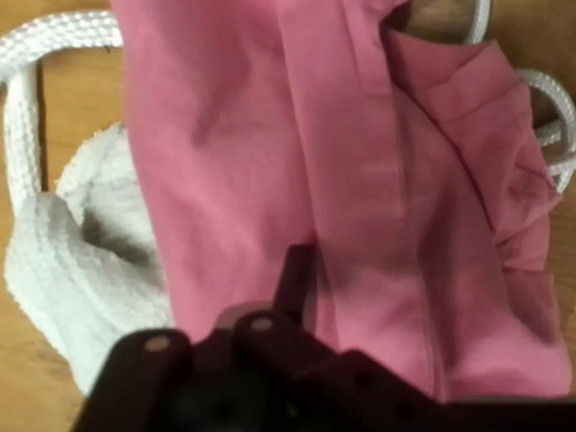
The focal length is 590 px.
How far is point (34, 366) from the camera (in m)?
0.324
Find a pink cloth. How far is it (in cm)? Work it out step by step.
Position in the image: (234, 95)
Edge pixels: (138, 179), (529, 105)
Apparent size = √((529 - 138)² + (179 - 105)²) = 398 px
Physical size ≈ 12.5 cm
Depth = focal length × physical size / apparent size = 590 × 12.5 / 398 = 18.5 cm
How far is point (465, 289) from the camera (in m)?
0.179
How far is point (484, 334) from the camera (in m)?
0.176
